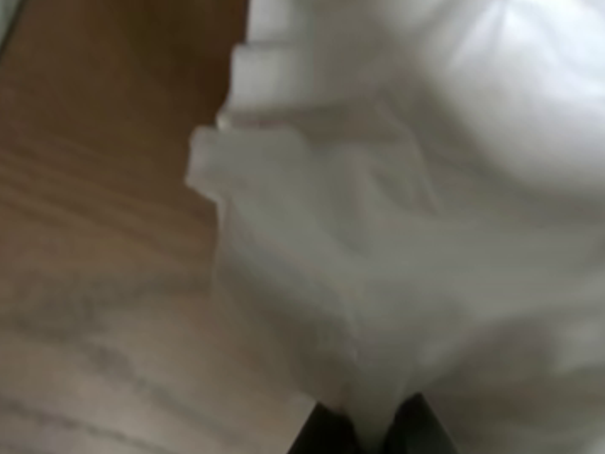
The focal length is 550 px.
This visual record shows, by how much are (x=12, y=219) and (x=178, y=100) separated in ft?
0.273

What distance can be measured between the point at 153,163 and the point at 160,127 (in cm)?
1.6

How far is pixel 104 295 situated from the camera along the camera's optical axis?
244 mm

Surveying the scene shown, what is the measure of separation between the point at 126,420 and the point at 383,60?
0.199 meters

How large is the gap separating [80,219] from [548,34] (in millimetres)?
244

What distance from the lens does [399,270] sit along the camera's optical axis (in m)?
0.250

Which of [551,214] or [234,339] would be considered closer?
[234,339]

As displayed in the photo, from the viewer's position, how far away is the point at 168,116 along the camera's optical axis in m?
0.250

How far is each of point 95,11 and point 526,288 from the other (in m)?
0.234

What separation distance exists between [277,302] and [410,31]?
5.73 inches

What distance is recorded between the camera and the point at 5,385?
238 millimetres

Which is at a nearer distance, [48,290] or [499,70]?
[48,290]

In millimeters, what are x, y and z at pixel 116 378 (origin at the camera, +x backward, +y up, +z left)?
(-244, -63, 77)

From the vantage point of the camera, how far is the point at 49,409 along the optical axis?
0.788ft

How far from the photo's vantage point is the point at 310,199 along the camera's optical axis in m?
0.252

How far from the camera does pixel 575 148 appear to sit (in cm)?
27.6

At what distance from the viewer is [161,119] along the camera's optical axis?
25.0 cm

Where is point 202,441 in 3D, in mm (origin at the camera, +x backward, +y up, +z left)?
(-247, -92, 42)

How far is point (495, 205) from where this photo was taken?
0.875 feet

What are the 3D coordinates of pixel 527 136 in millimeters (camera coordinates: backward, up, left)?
(-273, 47, -118)
